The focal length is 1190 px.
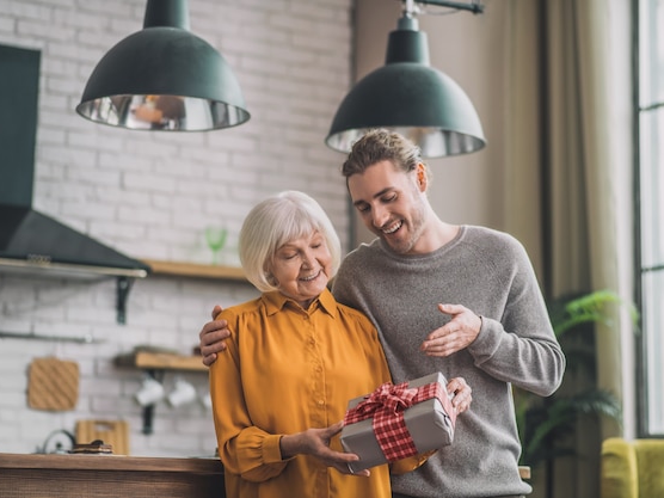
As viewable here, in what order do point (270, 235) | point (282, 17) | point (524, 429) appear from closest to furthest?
point (270, 235), point (524, 429), point (282, 17)

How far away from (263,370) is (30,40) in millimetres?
4371

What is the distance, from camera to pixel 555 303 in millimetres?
5672

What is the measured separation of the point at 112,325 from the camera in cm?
630

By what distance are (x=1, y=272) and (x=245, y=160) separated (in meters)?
1.54

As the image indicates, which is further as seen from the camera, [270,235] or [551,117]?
[551,117]

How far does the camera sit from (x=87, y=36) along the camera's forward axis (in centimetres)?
644

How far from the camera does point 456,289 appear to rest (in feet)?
8.64

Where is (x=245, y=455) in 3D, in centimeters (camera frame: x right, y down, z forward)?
(-17, 41, 238)

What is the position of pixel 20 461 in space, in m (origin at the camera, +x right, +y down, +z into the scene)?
(-0.65, 0.44, 2.47)

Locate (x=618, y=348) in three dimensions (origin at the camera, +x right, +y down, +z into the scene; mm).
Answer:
(1336, 463, 5554)

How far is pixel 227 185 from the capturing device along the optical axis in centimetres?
670

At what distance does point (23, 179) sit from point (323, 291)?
359cm

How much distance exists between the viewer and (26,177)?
580cm

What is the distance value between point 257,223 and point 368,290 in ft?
1.11

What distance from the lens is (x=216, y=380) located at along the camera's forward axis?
2.46 m

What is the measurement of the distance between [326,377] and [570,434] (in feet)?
11.7

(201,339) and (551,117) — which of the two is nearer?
(201,339)

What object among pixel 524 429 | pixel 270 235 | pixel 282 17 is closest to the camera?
pixel 270 235

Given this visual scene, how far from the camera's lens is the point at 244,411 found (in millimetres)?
2449

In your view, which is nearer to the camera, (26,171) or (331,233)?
(331,233)

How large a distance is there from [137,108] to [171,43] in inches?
12.4

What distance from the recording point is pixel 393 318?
2623 millimetres
